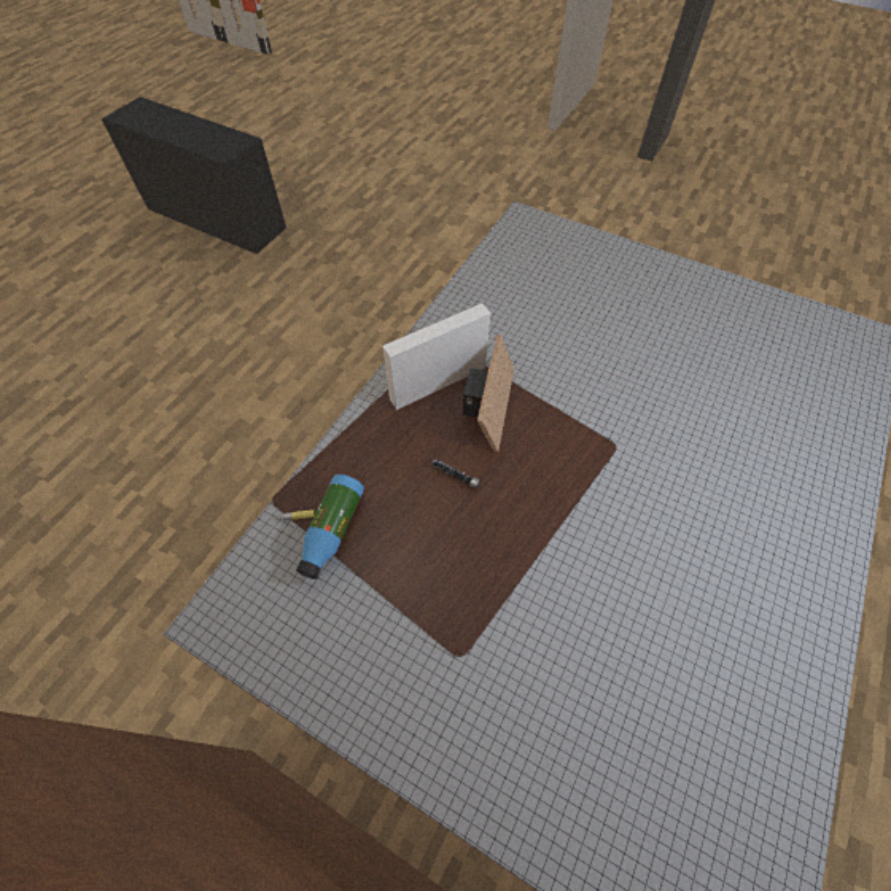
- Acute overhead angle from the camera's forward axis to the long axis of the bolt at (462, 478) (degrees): 59°
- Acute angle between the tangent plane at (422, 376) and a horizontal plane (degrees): 90°
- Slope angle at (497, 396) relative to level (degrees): 68°
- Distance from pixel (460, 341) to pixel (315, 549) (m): 0.37 m
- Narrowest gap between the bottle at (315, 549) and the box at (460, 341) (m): 0.16 m
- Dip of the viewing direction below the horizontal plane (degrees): 58°
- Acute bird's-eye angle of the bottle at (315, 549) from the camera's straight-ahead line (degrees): 17°
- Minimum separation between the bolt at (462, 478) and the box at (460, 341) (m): 0.12 m
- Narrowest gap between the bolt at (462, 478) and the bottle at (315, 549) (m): 0.11 m
